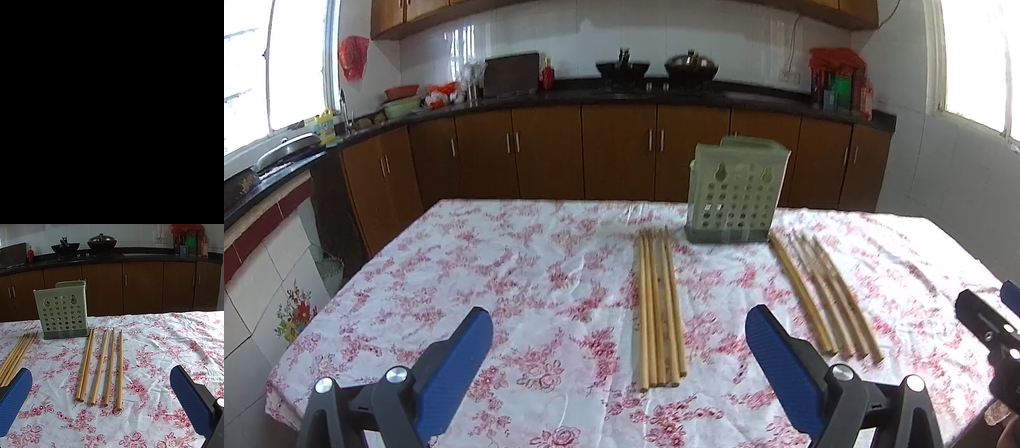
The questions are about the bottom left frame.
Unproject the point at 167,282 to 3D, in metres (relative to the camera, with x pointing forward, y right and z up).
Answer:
(1.566, 0.577, 0.532)

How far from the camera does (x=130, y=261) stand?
1443mm

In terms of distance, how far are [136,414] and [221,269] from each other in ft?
6.497

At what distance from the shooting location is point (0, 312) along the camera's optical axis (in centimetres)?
156.5

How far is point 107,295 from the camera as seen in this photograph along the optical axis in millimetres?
1591

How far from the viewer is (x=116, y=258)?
142.3cm

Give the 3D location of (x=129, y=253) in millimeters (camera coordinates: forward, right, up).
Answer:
(1911, 236, 1035)

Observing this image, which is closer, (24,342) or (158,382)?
(158,382)

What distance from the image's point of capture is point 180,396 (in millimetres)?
97

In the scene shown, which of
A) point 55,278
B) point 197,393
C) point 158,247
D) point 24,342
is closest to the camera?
point 197,393

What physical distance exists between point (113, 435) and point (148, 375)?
144 mm

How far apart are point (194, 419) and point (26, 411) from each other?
0.855 ft

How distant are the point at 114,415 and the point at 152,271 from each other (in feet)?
4.977

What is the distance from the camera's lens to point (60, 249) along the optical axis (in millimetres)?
1485

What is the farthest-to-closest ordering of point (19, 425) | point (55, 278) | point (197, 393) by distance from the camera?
1. point (55, 278)
2. point (19, 425)
3. point (197, 393)

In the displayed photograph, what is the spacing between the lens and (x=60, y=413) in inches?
9.51

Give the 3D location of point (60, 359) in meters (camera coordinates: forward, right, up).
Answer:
(0.370, -0.118, -0.055)

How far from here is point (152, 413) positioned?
240 mm

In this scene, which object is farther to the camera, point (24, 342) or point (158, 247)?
point (158, 247)

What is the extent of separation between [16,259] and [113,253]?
1.277 meters

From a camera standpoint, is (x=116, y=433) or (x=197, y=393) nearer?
(x=197, y=393)

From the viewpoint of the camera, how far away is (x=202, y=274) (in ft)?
5.029

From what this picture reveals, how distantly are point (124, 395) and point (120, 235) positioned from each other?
6.681 feet
